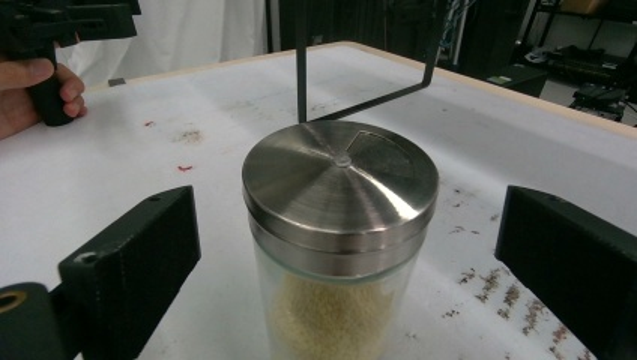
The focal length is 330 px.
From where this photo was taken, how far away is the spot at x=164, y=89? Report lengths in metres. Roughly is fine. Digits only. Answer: 0.39
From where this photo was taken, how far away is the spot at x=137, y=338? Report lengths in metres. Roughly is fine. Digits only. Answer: 0.07
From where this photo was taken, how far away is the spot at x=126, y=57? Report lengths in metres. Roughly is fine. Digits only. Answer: 1.42
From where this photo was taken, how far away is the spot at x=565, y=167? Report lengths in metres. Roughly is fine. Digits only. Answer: 0.27
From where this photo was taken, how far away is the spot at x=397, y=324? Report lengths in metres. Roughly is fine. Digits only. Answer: 0.15
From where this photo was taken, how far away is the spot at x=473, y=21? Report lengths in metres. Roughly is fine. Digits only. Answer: 2.08
